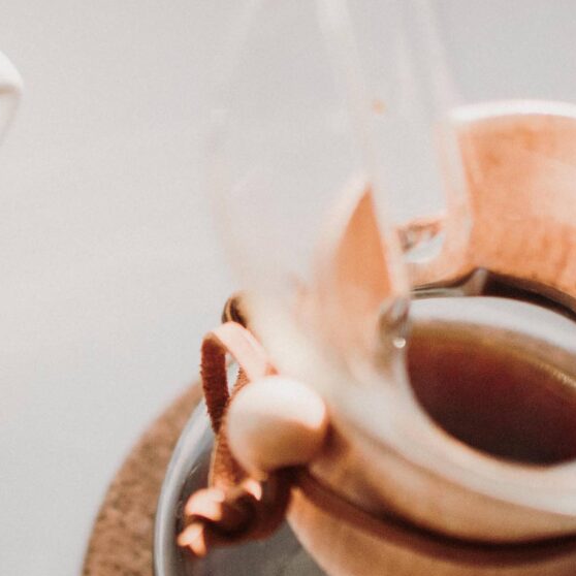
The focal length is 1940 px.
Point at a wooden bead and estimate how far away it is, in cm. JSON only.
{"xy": [276, 425], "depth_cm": 35.6}
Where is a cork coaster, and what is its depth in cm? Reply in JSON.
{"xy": [129, 551], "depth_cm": 49.3}
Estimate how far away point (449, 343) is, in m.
0.41
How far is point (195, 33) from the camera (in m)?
0.56
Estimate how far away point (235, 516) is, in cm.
36.9
